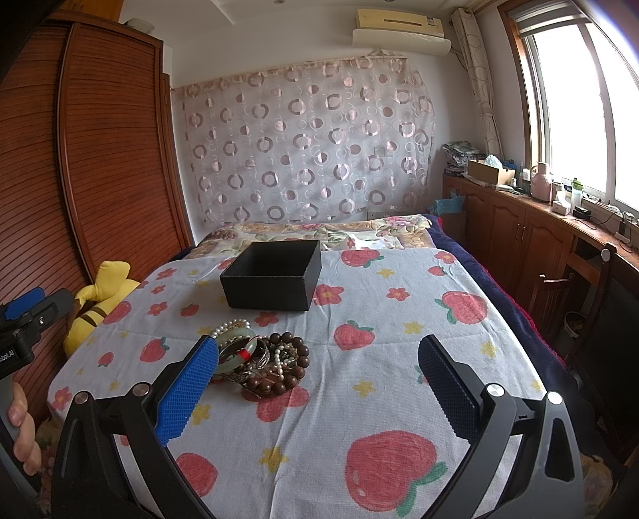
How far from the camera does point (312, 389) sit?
22.6 cm

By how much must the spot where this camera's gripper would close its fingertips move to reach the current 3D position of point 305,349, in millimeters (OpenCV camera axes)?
(-15, 51, 129)

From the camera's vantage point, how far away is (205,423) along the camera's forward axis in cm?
18.8

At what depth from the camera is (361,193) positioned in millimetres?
2108

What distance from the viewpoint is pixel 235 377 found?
220 mm

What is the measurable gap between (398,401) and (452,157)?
220.0 centimetres

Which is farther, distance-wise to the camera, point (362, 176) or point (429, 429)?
point (362, 176)

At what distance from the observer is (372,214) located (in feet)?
7.170

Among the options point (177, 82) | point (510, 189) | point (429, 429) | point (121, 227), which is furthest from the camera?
point (177, 82)

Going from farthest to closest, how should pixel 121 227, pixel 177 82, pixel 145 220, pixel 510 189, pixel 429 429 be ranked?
1. pixel 177 82
2. pixel 510 189
3. pixel 145 220
4. pixel 121 227
5. pixel 429 429

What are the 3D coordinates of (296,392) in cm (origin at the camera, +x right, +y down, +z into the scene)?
(-2.1, 12.2, 22.3)

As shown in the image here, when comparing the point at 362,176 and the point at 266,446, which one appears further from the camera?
the point at 362,176

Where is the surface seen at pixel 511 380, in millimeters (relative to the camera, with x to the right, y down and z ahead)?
(208, 120, 184)

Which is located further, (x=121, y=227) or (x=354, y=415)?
(x=121, y=227)

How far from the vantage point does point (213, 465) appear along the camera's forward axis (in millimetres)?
148

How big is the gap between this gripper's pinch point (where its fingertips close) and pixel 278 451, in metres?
0.129

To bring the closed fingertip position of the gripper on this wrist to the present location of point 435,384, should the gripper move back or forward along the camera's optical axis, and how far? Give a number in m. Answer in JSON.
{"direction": "back", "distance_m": 0.045}

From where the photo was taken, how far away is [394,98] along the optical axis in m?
1.667

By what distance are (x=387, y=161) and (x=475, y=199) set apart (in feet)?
2.704

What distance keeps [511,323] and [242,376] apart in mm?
778

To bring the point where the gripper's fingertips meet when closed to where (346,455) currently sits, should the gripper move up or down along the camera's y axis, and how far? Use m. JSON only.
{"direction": "down", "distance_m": 0.116}

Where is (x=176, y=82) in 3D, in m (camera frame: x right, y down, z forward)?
(-1.377, -1.813, 1.567)

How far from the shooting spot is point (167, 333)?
311mm

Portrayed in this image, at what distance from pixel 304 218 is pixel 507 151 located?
6.353 ft

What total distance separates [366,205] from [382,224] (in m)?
0.821

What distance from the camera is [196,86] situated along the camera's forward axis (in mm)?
1612

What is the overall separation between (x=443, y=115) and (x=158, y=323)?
8.051 feet
